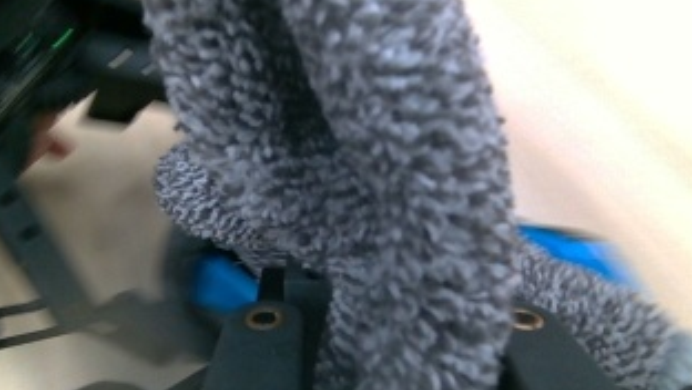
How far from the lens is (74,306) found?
0.385 feet

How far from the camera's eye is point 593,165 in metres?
0.193

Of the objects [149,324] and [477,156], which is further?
[149,324]

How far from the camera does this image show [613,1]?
0.241 metres

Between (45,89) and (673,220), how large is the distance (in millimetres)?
211

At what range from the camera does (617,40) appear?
227 millimetres

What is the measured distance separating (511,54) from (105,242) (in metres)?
0.195

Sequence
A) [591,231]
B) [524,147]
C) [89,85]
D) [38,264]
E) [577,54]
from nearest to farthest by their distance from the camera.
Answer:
[38,264]
[89,85]
[591,231]
[524,147]
[577,54]

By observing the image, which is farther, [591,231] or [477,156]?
[591,231]

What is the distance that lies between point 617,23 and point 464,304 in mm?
222

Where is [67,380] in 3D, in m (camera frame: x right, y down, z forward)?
(-0.097, 0.065, 0.160)

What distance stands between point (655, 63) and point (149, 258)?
0.229 m

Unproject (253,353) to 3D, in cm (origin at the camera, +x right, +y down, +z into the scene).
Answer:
(-1.3, 2.2, 6.5)

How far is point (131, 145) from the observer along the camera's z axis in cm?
21.3

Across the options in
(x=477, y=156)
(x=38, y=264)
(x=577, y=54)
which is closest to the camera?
(x=477, y=156)

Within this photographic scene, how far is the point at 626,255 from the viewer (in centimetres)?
17.3

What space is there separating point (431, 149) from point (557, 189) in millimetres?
144

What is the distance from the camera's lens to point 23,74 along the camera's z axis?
119 mm

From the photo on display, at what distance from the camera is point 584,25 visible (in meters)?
0.233

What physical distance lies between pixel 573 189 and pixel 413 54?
151mm

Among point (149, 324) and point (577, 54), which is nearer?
point (149, 324)

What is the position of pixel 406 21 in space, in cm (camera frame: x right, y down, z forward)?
(0.7, -2.1, 6.0)

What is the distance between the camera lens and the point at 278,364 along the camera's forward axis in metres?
0.062
